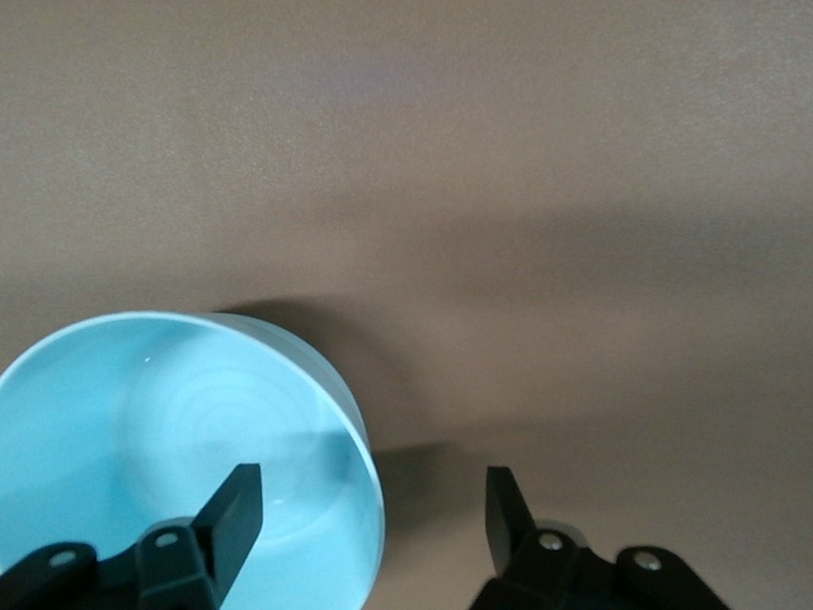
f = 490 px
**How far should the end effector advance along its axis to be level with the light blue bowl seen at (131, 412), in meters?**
Approximately 0.013 m.

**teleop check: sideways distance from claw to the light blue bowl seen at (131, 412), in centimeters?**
Left: 8.8 cm.

